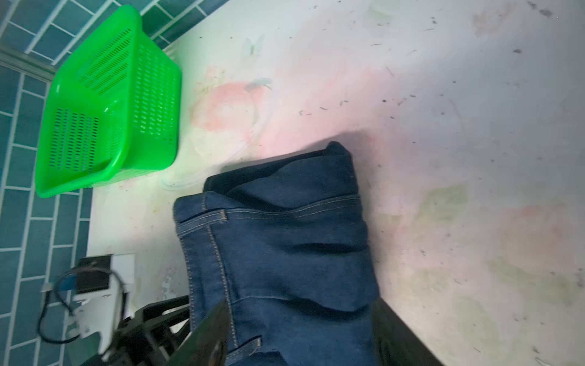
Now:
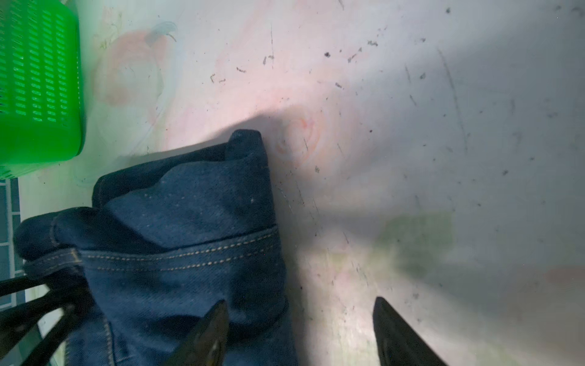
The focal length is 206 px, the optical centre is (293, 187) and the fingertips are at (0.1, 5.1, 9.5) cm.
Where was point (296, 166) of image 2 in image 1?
[365, 164]
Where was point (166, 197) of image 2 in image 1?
[297, 176]
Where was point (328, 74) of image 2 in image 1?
[385, 111]
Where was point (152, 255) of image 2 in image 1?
[284, 211]
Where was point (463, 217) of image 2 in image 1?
[473, 186]
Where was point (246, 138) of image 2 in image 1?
[335, 147]
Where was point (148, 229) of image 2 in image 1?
[279, 197]
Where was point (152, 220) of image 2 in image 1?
[286, 190]
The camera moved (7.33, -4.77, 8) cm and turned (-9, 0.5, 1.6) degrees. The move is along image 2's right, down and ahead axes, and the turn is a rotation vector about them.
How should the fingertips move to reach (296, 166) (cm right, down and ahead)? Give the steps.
In image 1: (365, 164)
Lens distortion: small
Without the rotation = (365, 164) rotated by (9, -0.5, -1.6) degrees = (364, 128)
Shift in x = 364 − 296 = 68 px
Pixels from centre = 364 − 293 = 71 px
Depth = (focal length × move right − pixels from centre × move ahead) / shift = (206 × 7.33 − 71 × 8) / 68 = (1509.98 − 568) / 68 = 941.98 / 68 = 13.9 cm
Right of the camera = (x − centre x) × depth / focal length = (296 − 293) × 13.9 / 206 = 0.2 cm
Down from the camera = (y − centre y) × depth / focal length = (166 − 187) × 13.9 / 206 = -1.4 cm
Offset = (right, down, depth) − fingertips = (0.2, -1.4, 13.9) − (0.1, 5.1, 9.5) = (0.1, -6.5, 4.4) cm
Would closing now pinch that exact spot? no
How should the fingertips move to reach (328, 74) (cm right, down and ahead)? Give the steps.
In image 1: (385, 111)
Lens distortion: small
Without the rotation = (385, 111) rotated by (9, -0.5, -1.6) degrees = (387, 69)
Shift in x = 387 − 328 = 59 px
Pixels from centre = 387 − 293 = 94 px
Depth = (focal length × move right − pixels from centre × move ahead) / shift = (206 × 7.33 − 94 × 8) / 59 = (1509.98 − 752) / 59 = 757.98 / 59 = 12.8 cm
Right of the camera ≈ 2.2 cm
Down from the camera ≈ -6.6 cm
Offset = (right, down, depth) − fingertips = (2.2, -6.6, 12.8) − (0.1, 5.1, 9.5) = (2.1, -11.7, 3.3) cm
Would closing now pinch that exact spot? no
